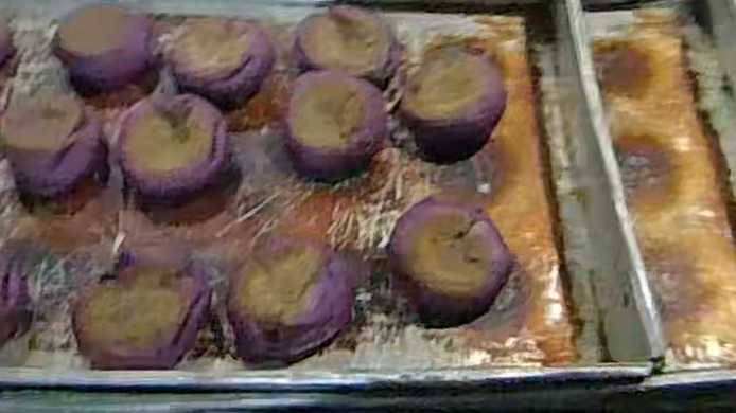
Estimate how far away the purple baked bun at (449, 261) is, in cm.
52.2
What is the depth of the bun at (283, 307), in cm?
49.8
